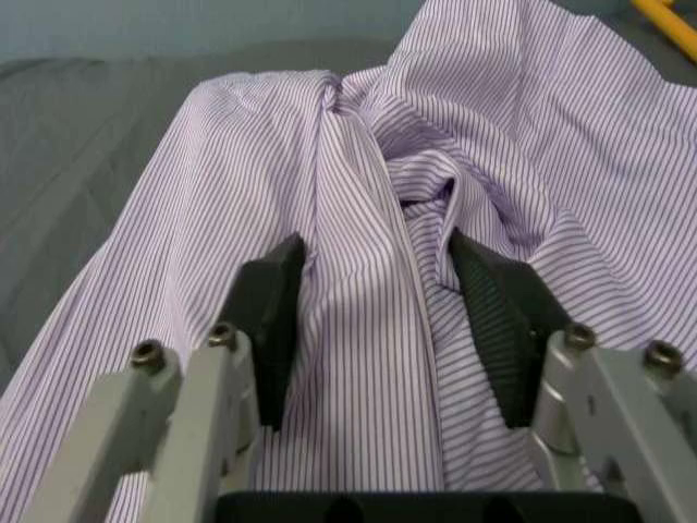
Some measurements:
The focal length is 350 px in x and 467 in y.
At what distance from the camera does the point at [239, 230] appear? 166 millimetres
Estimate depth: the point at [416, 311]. 136 millimetres
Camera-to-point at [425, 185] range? 173 millimetres
